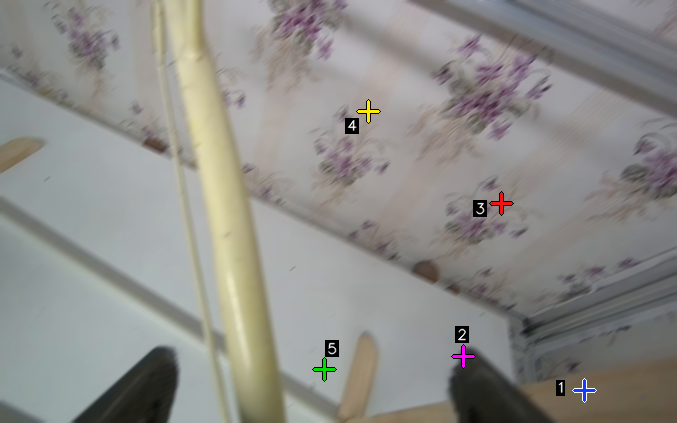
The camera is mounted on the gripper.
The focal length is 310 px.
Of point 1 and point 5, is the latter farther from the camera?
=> yes
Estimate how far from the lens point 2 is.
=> 97 mm
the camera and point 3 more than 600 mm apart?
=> no
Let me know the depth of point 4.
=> 414 mm
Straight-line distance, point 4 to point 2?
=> 357 mm
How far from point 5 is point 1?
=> 326 mm
